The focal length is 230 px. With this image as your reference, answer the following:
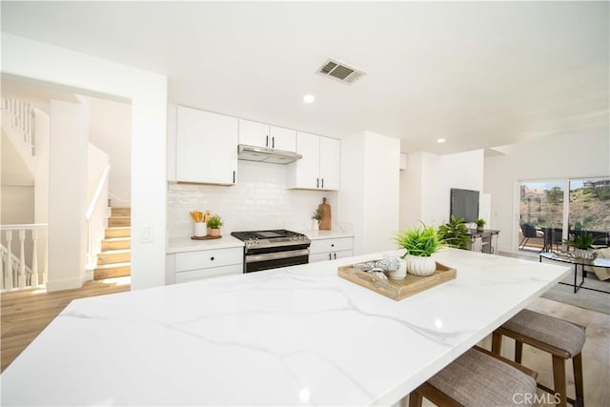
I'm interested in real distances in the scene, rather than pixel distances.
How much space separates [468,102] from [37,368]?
3119mm

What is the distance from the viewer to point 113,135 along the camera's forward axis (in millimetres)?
5047

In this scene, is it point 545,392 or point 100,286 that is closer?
point 545,392

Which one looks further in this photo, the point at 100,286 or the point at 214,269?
the point at 100,286

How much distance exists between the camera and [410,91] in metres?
2.04

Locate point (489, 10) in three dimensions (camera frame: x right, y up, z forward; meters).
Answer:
(0.94, 0.99, 1.18)

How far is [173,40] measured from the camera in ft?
4.76

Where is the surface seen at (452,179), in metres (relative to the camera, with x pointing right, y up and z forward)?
(3.35, 0.54, 5.27)

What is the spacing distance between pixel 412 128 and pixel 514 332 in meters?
2.39

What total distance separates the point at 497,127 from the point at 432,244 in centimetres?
267

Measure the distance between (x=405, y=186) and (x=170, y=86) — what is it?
12.8 feet

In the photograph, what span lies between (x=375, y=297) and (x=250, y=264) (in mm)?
1603

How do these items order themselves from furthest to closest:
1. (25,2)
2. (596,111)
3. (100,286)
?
(100,286) > (596,111) > (25,2)

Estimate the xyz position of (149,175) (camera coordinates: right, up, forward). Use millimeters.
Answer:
(-1199, 213, 1784)

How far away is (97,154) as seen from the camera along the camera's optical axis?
4.45 m

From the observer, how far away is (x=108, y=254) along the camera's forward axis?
3670mm

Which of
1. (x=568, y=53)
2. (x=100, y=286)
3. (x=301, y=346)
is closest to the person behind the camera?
(x=301, y=346)

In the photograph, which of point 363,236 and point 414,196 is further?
point 414,196

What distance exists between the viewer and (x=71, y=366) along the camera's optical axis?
0.60 meters

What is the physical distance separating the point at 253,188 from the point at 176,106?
125 centimetres

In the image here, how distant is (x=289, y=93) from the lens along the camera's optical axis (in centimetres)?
211

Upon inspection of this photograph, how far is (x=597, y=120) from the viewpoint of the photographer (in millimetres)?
2598

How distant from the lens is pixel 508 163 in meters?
6.43
